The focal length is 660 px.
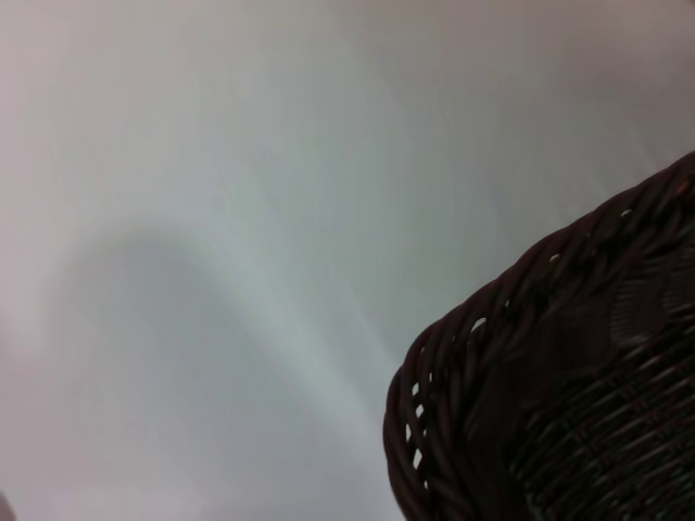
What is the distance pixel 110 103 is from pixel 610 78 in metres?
0.204

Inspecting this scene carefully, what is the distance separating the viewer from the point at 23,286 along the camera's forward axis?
26.7 cm

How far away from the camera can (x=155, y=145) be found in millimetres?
272

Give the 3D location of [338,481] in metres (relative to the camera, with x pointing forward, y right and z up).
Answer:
(0.249, -0.006, -0.083)

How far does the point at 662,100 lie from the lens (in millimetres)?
263

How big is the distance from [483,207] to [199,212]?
0.375 feet

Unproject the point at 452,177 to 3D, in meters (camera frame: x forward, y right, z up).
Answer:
(0.263, 0.039, 0.034)

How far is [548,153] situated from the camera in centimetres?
26.3

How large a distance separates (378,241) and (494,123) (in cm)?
6.7

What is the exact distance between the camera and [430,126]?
0.267 m

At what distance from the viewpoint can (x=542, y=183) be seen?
0.261m

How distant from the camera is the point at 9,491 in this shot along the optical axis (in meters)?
0.255

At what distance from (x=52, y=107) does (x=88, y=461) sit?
0.474ft

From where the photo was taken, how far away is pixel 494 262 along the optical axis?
0.844ft

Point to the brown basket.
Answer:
(564, 403)
